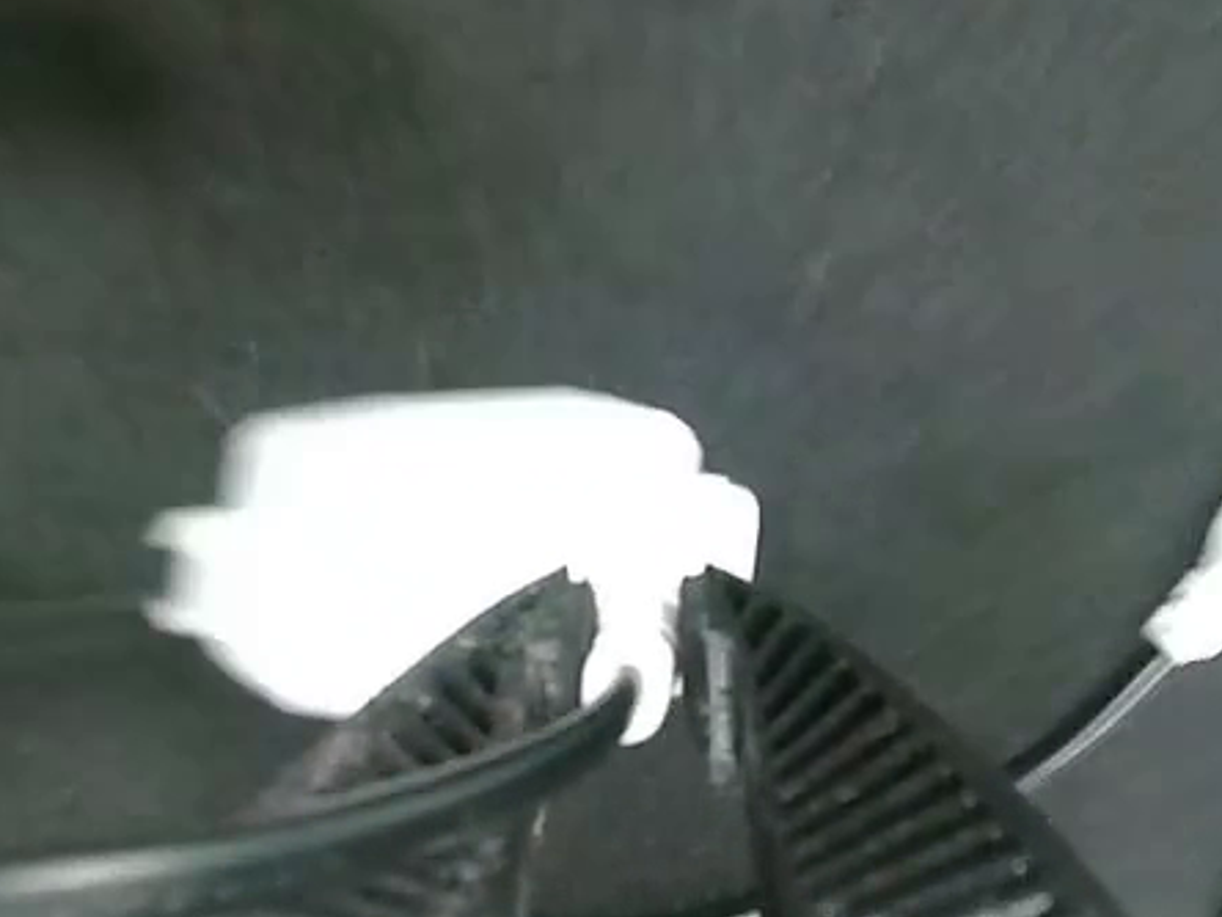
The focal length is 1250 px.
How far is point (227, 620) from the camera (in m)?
0.148
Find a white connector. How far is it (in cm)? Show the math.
Location: (372, 524)
Endpoints: (152, 529), (695, 574)
Size in the image = sqrt((695 - 152)**2 + (574 - 529)**2) = 545 px
Real size ~ 6.2 cm
Depth = focal length * real size / size in the image = 1250 * 6.2 / 545 = 14.2 cm
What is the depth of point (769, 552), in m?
0.167
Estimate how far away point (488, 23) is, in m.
0.140
